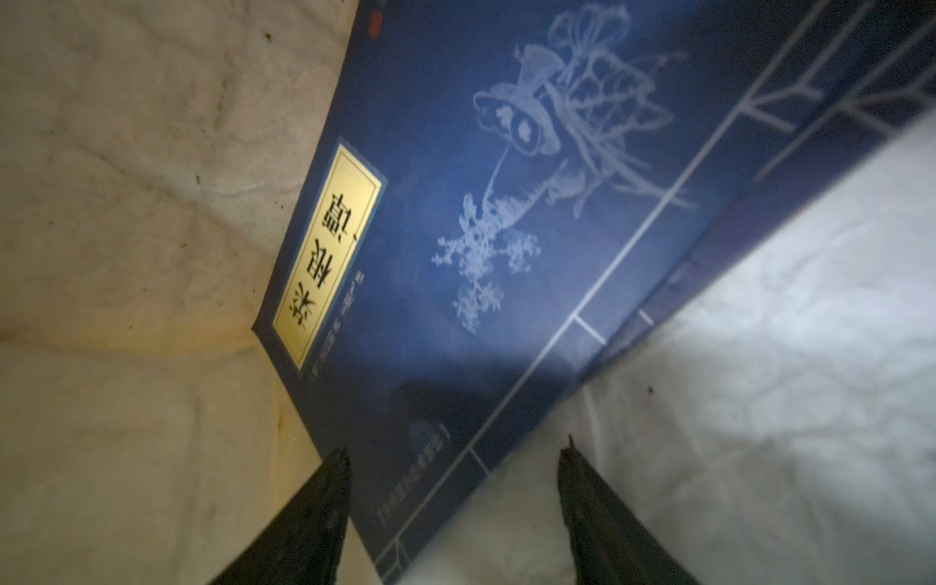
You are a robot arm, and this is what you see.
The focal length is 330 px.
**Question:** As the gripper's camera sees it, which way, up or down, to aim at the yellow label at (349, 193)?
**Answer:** up

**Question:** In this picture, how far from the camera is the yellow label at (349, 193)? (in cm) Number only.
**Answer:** 12.9

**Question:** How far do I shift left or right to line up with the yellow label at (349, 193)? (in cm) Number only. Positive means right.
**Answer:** -4.4

